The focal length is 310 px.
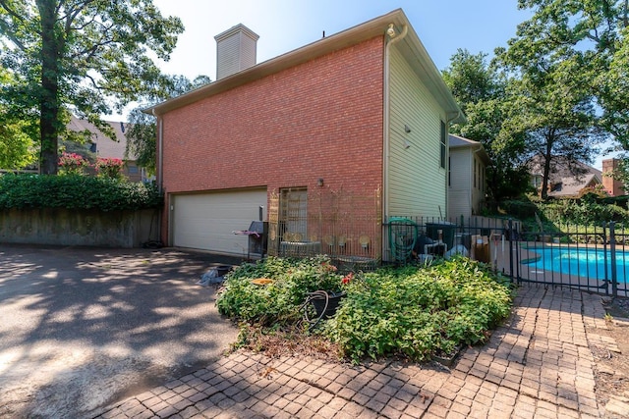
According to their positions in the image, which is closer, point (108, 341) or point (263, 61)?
point (108, 341)

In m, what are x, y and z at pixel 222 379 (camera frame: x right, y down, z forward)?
(-0.82, 1.52, 2.74)

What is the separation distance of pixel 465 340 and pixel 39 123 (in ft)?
55.1

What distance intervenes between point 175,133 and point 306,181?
22.2ft

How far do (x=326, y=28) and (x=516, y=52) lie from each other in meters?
13.4

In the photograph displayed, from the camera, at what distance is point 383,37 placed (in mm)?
6770

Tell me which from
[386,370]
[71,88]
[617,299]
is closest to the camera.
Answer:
[386,370]

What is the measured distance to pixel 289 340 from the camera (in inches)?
137

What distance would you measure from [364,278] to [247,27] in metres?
10.3

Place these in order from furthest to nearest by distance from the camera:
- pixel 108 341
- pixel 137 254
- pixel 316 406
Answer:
pixel 137 254
pixel 108 341
pixel 316 406

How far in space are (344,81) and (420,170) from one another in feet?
11.4

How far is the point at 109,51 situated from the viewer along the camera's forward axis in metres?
14.2

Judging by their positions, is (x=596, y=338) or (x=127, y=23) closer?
(x=596, y=338)

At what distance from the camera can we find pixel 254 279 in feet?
17.2

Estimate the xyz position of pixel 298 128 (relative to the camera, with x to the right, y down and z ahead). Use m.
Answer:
(-0.43, -2.17, 8.17)

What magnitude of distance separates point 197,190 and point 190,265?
355cm

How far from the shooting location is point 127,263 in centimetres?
855

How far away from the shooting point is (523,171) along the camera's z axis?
21.3 metres

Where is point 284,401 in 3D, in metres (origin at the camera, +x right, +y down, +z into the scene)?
(-0.24, 1.52, 2.41)

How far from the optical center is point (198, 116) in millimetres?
11000

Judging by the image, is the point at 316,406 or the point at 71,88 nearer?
the point at 316,406

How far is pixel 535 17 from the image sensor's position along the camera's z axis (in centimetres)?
1591

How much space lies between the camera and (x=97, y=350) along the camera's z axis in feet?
10.8
